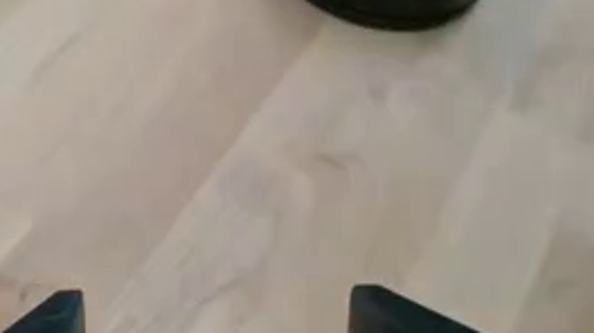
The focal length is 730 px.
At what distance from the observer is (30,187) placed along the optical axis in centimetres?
29.7

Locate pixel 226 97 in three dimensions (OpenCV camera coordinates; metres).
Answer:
(-0.035, -0.033, 0.349)

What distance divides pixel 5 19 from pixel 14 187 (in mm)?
98

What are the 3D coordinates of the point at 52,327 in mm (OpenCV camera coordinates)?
(-30, 20, 85)

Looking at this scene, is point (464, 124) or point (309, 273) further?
point (464, 124)

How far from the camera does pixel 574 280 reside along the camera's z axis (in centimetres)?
34.0

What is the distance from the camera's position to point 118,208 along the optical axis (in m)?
0.30

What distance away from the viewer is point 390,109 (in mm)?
369

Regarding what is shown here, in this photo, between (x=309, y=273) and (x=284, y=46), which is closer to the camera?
(x=309, y=273)

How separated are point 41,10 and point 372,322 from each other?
0.994ft

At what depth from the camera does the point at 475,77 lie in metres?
0.39

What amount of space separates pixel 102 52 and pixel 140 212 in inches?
3.56

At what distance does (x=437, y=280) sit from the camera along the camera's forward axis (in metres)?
0.32

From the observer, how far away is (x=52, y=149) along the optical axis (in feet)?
1.01

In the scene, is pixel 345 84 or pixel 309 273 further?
pixel 345 84

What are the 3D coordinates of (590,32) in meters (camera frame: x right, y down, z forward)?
(0.153, -0.072, 0.432)

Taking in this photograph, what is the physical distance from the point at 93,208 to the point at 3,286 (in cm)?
5.1

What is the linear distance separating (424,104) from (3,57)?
205 millimetres

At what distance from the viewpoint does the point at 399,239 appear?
0.33m

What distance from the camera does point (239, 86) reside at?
0.35 meters

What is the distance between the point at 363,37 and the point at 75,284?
200 millimetres
